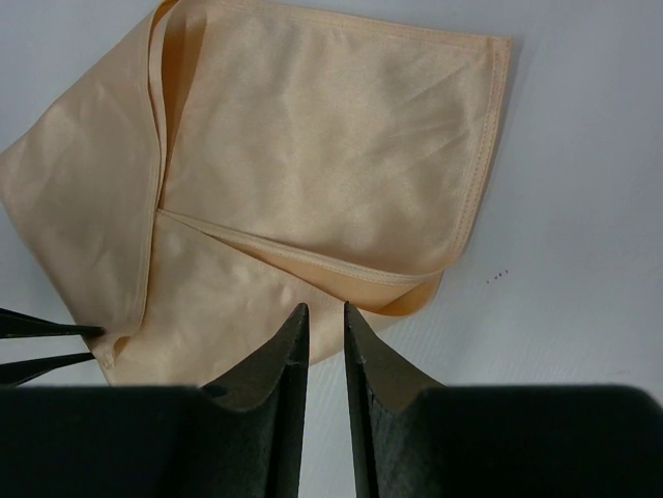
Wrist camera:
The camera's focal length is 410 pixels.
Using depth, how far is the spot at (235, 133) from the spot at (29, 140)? about 167 mm
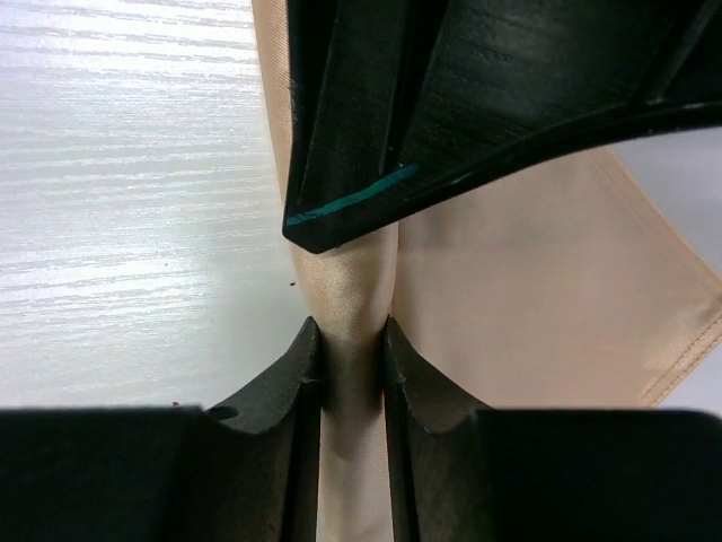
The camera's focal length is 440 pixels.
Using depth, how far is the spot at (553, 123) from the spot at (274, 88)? about 91 mm
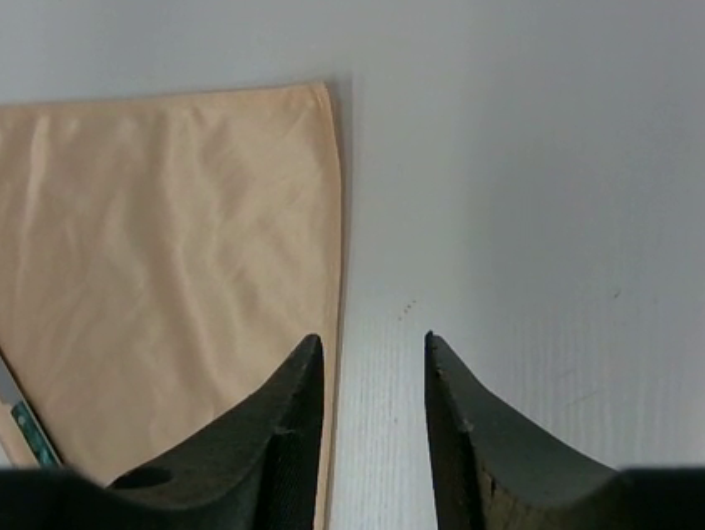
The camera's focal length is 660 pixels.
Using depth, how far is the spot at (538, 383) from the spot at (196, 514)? about 296 mm
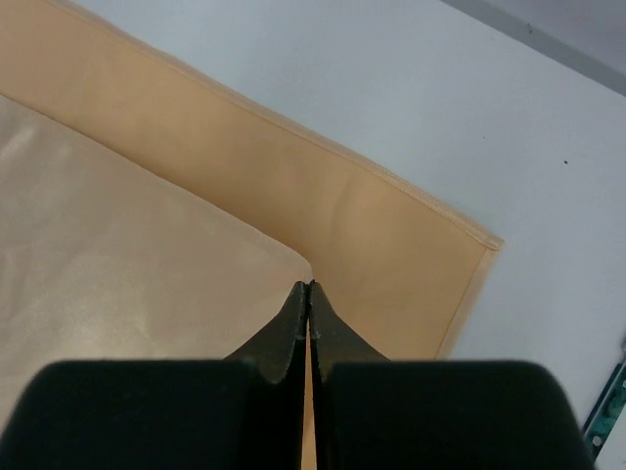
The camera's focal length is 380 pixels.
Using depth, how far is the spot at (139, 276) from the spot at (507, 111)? about 291 mm
